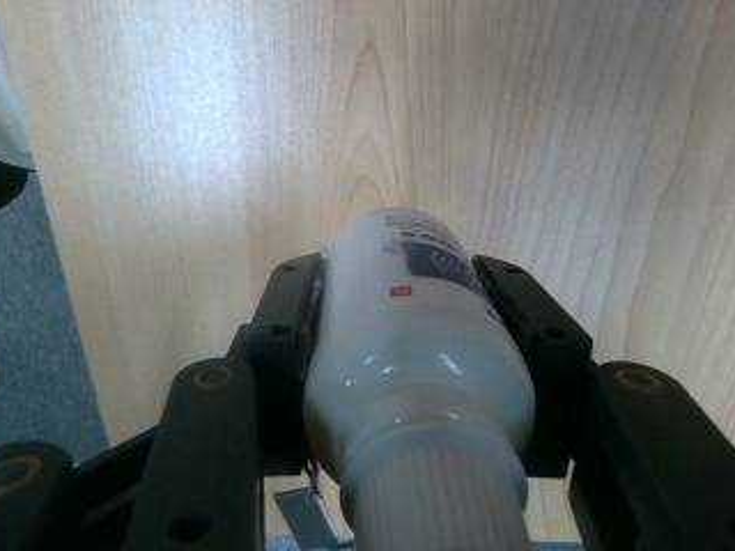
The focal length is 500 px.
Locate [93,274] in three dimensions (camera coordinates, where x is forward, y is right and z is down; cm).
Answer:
(20.2, -11.4, 0.0)

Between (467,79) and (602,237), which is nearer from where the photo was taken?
(467,79)

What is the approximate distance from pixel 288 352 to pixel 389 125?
12.4cm

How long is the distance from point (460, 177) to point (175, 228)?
112mm

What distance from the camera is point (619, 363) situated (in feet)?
0.25

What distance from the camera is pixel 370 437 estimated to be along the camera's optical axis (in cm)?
6.1

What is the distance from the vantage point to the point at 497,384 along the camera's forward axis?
2.70 inches

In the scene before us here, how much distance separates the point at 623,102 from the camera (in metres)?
0.18

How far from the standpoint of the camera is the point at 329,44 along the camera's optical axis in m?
0.17

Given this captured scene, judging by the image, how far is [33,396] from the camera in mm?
951

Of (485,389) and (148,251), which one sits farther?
(148,251)

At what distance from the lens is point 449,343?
0.222 feet

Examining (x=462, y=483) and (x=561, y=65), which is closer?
(x=462, y=483)

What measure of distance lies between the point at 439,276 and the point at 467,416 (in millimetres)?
24

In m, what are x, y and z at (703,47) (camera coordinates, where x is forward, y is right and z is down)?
(0.170, 0.112, -0.076)

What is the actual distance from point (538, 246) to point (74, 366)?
0.97 meters

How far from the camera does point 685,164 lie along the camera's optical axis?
18.7 cm
